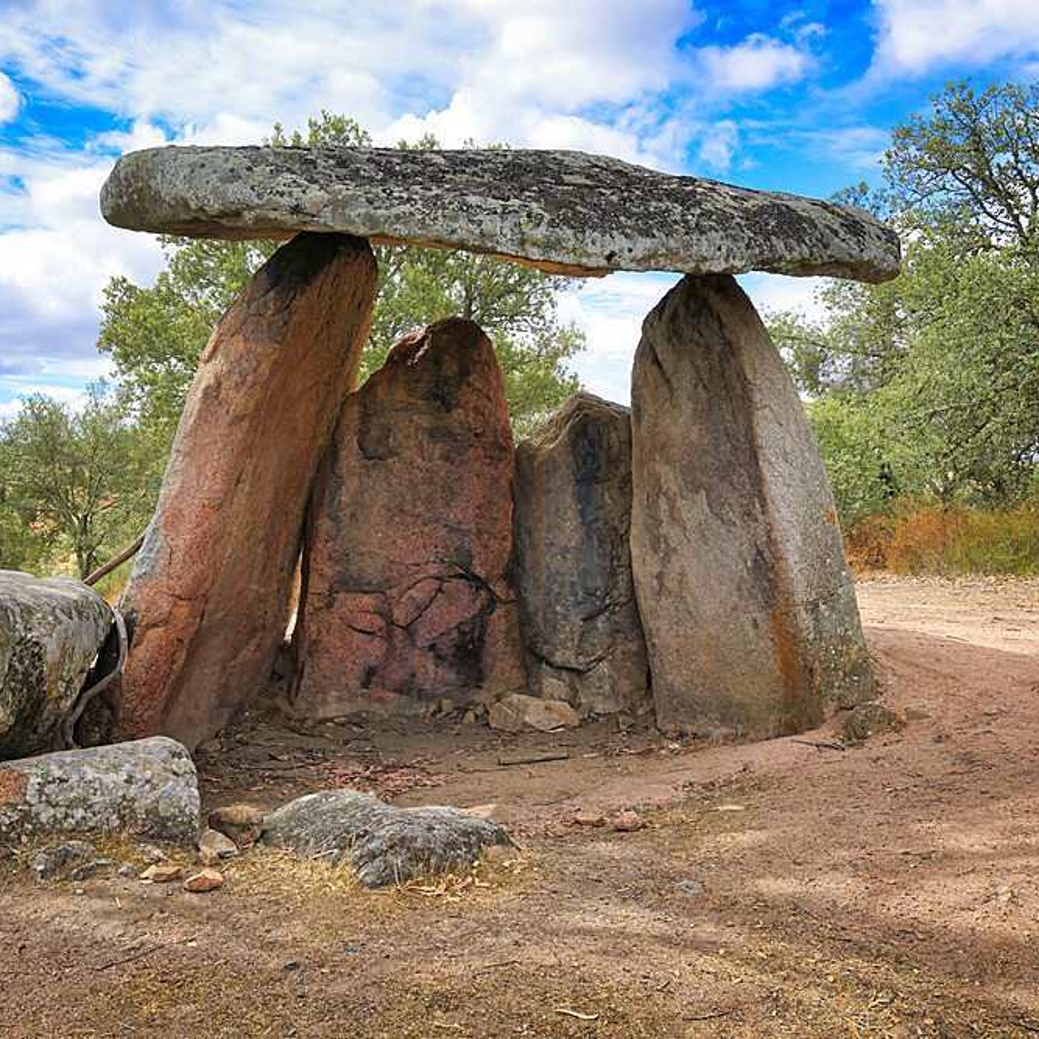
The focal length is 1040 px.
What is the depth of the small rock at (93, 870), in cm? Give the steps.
Opposite edges: (69, 877), (117, 862)
True span ≈ 17.9 cm
Apparent span = √((117 − 69)² + (877 − 862)²) = 50 px
Depth = focal length × true span ÷ apparent span = 1040 × 17.9 ÷ 50 = 372.3 cm
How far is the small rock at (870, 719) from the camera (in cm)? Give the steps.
Opposite edges: (843, 731), (902, 714)
True span ≈ 33.9 cm
Apparent span = √((902 − 843)² + (731 − 714)²) = 61 px
Depth = focal length × true span ÷ apparent span = 1040 × 33.9 ÷ 61 = 578.0 cm
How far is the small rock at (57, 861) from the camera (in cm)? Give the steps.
Opposite edges: (33, 870), (91, 844)
True span ≈ 23.1 cm
Apparent span = √((91 − 33)² + (870 − 844)²) = 64 px
Depth = focal length × true span ÷ apparent span = 1040 × 23.1 ÷ 64 = 375.4 cm
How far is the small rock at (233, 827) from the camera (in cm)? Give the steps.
Opposite edges: (208, 822), (262, 822)
True span ≈ 23.1 cm
Apparent span = 262 − 208 = 54 px
Depth = focal length × true span ÷ apparent span = 1040 × 23.1 ÷ 54 = 444.9 cm
